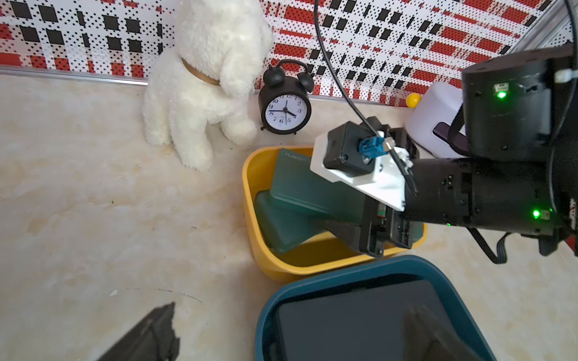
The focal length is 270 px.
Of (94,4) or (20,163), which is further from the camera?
(94,4)

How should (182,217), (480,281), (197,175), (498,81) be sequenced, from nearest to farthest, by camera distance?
(498,81) < (182,217) < (197,175) < (480,281)

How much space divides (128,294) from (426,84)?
2.468 ft

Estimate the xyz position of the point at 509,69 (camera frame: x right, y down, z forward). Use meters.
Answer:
(0.137, -0.065, 0.170)

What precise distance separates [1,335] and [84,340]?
6.3cm

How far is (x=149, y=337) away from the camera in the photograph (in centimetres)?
8.5

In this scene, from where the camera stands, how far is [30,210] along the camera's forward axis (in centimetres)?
29.7

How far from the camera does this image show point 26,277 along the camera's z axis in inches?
10.39

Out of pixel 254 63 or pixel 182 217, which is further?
pixel 182 217

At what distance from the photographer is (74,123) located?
1.224 ft

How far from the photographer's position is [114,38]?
0.442 m

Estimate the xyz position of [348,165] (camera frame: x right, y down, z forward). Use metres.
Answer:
(0.043, -0.011, 0.201)

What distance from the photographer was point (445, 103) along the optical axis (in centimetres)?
53.3

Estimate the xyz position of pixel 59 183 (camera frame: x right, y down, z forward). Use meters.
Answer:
(-0.270, 0.003, 0.322)

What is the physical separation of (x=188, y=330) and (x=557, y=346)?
1.663 ft

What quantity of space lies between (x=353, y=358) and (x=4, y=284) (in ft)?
1.071

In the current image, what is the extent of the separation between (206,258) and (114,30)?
1.245 feet

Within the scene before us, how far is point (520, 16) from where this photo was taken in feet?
1.983

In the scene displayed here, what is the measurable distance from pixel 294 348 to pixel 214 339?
8.7 centimetres

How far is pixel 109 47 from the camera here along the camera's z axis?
0.449 metres

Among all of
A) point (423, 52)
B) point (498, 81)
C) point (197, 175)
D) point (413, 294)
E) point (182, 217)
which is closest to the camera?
point (498, 81)

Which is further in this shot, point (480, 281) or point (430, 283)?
point (480, 281)

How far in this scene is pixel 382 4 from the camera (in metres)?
0.518
